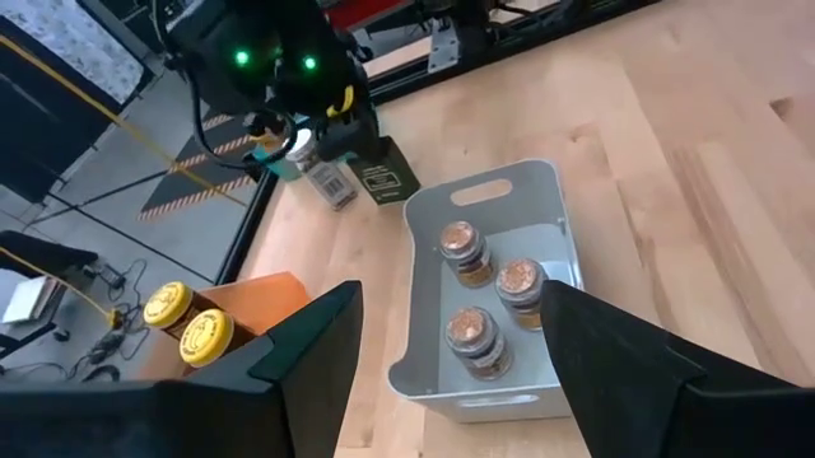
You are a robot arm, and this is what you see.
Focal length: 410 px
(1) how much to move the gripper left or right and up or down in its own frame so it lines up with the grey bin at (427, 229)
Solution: Right 5mm; down 78mm.
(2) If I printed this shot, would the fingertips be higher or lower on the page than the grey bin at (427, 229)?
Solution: Lower.
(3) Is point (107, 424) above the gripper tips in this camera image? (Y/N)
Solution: N.
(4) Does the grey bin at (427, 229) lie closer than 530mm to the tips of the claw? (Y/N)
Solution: Y.
